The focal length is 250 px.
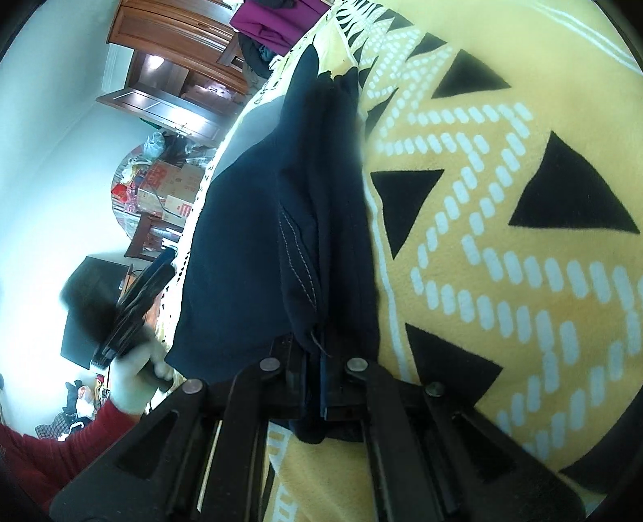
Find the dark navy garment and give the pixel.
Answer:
(256, 242)

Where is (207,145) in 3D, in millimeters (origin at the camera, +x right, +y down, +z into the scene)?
(-1067, -1084, 1999)

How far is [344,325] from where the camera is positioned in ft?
0.334

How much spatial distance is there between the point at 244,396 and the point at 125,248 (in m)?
2.225

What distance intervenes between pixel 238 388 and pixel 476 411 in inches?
2.86

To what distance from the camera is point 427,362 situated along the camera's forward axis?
0.074 meters

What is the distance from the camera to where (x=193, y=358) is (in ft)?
0.515

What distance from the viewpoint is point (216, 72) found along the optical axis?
1455 millimetres

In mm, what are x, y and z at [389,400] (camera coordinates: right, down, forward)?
(19, 40, 61)

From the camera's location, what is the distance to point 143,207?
162.4cm

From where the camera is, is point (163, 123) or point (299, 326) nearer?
point (299, 326)

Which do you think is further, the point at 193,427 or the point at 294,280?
the point at 294,280

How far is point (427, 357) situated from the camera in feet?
0.243

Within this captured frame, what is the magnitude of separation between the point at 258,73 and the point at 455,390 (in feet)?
5.551

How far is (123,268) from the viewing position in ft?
4.687

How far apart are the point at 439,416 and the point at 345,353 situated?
0.137 feet

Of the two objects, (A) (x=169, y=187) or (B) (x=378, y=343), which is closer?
(B) (x=378, y=343)

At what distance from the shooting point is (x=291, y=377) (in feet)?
0.253
